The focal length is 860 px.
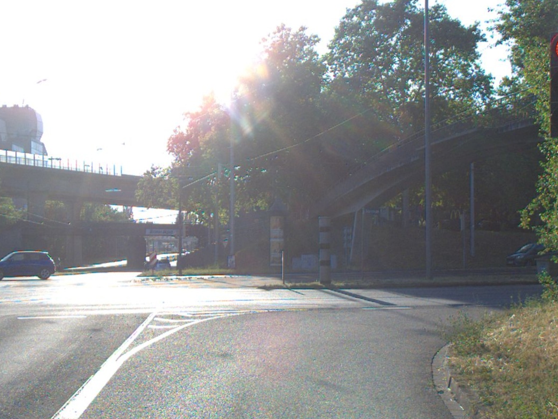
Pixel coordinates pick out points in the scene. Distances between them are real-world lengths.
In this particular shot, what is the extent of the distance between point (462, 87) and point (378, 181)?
17189 mm

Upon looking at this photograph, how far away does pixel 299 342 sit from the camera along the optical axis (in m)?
14.1

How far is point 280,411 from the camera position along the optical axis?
8.12m

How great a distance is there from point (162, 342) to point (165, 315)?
546 cm

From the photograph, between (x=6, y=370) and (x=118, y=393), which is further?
(x=6, y=370)

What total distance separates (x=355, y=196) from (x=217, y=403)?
63036 millimetres

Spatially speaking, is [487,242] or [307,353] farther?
[487,242]

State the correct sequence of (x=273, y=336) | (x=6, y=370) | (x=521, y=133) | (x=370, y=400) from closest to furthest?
(x=370, y=400) < (x=6, y=370) < (x=273, y=336) < (x=521, y=133)

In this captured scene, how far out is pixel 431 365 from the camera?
38.6 feet

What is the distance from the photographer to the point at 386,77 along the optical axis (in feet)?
247

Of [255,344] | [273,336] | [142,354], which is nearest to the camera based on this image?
[142,354]

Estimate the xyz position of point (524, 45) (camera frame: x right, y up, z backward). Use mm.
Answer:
(3445, 2194, -12375)

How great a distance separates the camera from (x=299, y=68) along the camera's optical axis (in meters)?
78.7

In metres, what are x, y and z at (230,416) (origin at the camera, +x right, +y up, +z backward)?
(-0.45, -1.82, -7.88)

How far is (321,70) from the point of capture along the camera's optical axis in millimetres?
78669

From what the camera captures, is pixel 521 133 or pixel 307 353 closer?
pixel 307 353

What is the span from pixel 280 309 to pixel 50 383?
11.6 meters

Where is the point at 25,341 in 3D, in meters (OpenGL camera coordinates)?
(-4.22, -2.09, -14.11)

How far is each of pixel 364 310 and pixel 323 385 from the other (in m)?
11.4

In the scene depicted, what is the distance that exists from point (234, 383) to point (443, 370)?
3099mm

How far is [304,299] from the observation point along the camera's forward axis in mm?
25044

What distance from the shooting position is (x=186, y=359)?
11761 millimetres

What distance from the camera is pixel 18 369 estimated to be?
1074 cm
